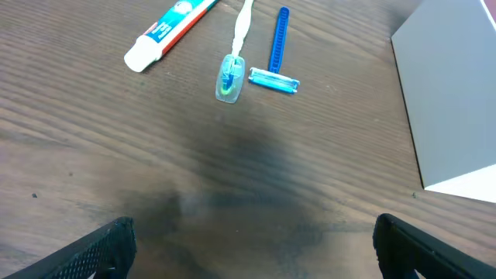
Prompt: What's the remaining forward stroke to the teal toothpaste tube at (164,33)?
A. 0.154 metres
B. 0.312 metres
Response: A. 0.154 metres

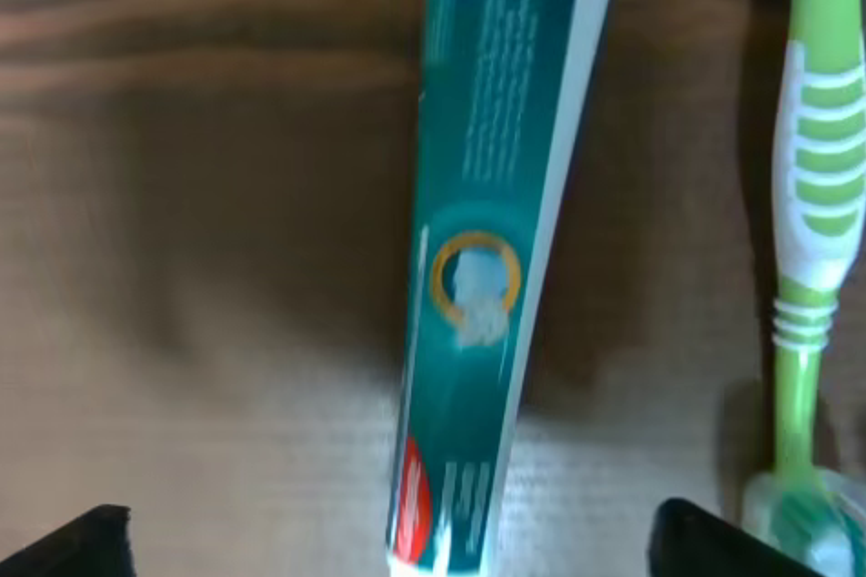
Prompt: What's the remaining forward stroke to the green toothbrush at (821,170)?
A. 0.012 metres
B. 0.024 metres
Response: B. 0.024 metres

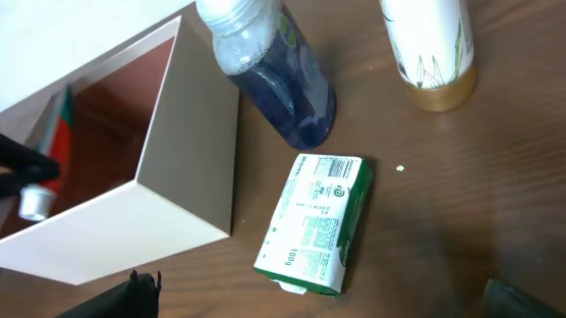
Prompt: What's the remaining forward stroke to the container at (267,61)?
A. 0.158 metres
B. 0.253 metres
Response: A. 0.158 metres

